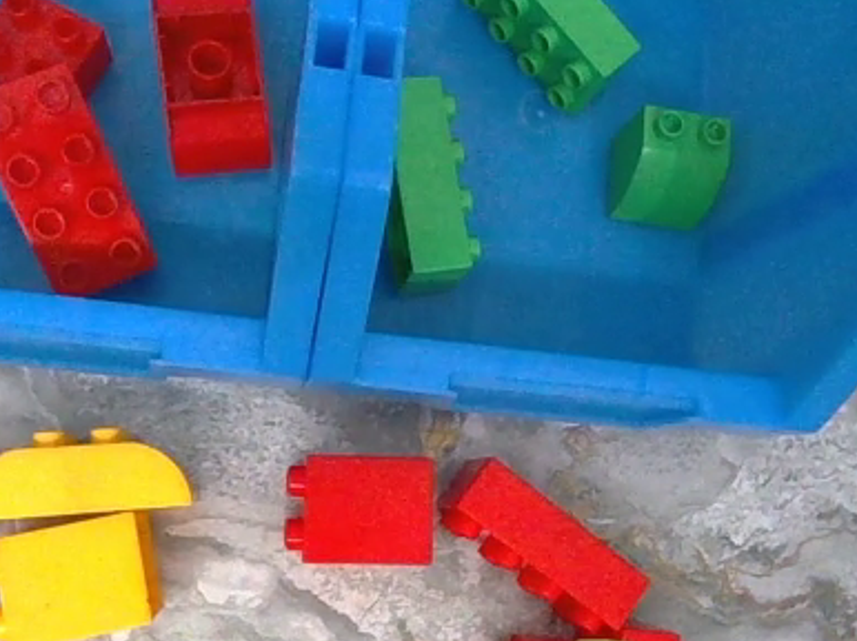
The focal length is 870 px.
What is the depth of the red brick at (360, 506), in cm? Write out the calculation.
Real span ≈ 3.2 cm
Opposite edges: (360, 455), (360, 564)
Span in the image = 564 - 455 = 109 px
Depth = focal length · real span / span in the image = 870 · 3.2 / 109 = 25.5 cm
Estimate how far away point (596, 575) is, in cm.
26.4
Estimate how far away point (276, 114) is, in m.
0.296
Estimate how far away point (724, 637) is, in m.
0.301
